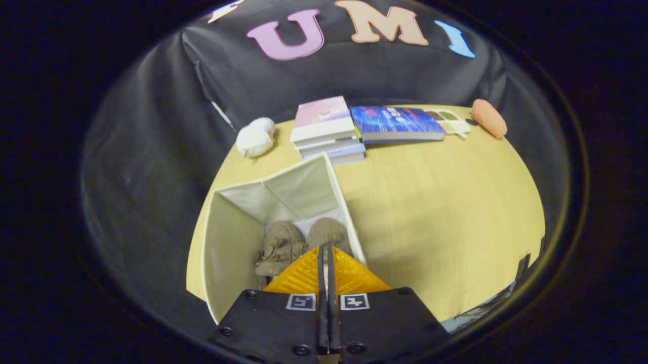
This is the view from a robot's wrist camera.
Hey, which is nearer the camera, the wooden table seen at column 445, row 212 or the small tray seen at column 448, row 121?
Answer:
the wooden table
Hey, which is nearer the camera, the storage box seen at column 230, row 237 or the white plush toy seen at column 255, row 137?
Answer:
the storage box
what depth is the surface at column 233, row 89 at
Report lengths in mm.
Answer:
564 mm
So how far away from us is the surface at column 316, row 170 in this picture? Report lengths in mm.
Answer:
223 mm
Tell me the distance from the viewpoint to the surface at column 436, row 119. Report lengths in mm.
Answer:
445 mm
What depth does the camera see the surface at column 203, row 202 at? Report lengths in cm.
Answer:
58.0 cm
